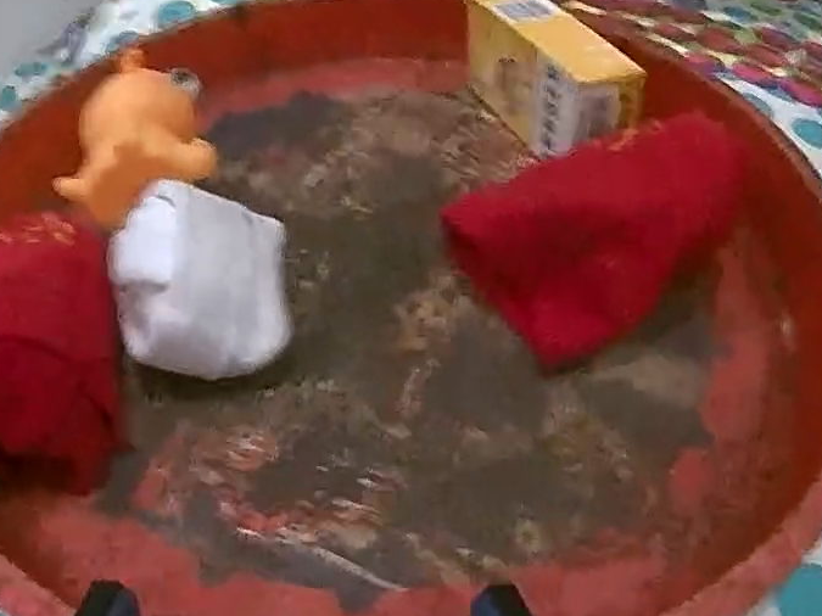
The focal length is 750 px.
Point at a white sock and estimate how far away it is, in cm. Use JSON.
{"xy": [195, 267], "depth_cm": 20.6}
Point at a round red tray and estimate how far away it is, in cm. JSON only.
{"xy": [303, 525], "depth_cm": 19.8}
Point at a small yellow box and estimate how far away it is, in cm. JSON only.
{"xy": [560, 85], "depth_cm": 24.5}
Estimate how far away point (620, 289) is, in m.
0.203
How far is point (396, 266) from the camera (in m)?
0.254
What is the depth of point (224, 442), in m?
0.217
